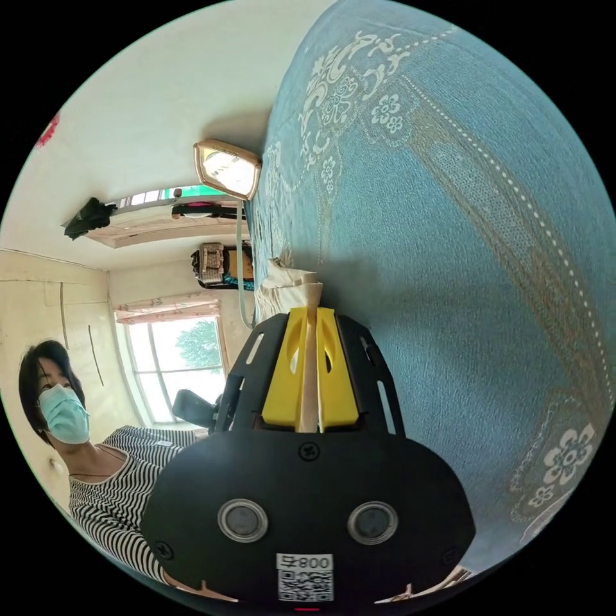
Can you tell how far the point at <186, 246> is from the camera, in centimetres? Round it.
181cm
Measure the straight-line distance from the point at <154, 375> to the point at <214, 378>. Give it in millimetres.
1225mm
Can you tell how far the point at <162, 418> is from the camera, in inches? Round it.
101in
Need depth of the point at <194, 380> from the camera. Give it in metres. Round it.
2.79m
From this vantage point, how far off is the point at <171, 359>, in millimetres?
2602mm
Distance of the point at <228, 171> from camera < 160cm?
Yes
